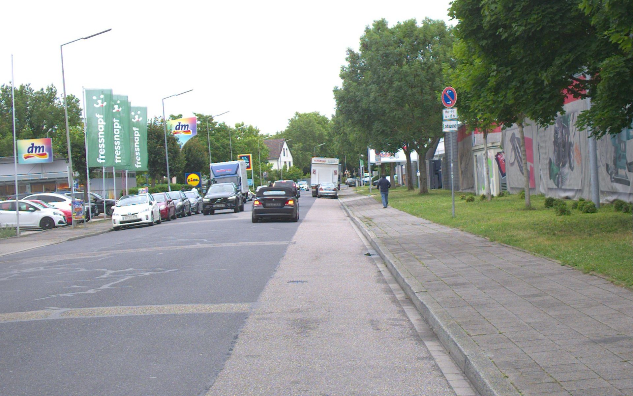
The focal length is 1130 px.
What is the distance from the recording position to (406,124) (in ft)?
209

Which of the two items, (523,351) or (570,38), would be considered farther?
(570,38)

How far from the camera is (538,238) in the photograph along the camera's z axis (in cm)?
2096

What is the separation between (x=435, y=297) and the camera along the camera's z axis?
13.4 m

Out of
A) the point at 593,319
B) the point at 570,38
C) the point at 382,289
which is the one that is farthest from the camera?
the point at 570,38

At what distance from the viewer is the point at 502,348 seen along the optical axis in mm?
9091

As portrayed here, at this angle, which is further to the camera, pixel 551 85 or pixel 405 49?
pixel 405 49

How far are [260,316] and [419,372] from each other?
3.68 meters

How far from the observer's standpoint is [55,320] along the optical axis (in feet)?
41.8

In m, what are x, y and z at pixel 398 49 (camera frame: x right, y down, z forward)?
(4.76, -8.09, 63.83)

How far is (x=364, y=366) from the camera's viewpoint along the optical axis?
9.17m

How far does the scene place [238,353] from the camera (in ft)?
32.2

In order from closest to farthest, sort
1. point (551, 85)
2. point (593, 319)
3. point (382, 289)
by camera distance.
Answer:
point (593, 319)
point (382, 289)
point (551, 85)

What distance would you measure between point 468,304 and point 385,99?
51.6m

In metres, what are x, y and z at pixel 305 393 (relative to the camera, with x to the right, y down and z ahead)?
(-0.06, 1.39, 7.95)

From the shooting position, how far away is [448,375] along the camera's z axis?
29.2 ft

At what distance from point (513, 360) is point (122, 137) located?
51161 millimetres

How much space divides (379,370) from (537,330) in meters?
1.72

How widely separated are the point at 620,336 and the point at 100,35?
146 ft

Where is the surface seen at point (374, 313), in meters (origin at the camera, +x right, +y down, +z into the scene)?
(0.68, 1.36, 12.90)

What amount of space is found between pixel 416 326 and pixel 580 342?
9.26 ft

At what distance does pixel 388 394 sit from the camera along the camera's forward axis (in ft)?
25.9

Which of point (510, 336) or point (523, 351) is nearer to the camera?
point (523, 351)
